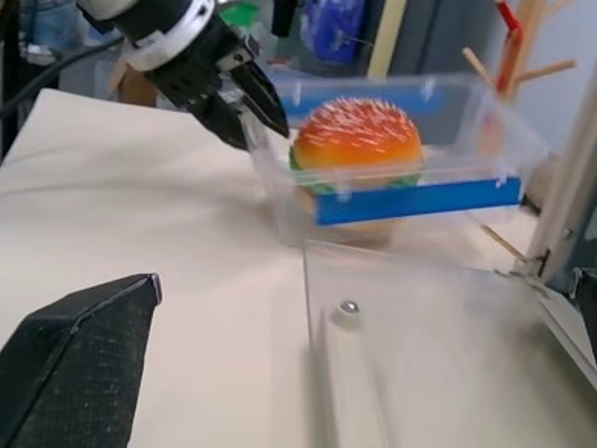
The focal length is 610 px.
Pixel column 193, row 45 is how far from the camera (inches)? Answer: 14.8
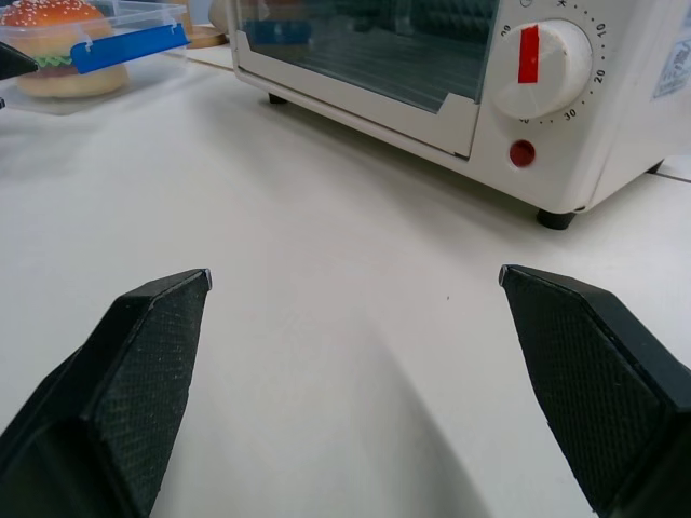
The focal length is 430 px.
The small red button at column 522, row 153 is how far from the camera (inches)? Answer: 8.2
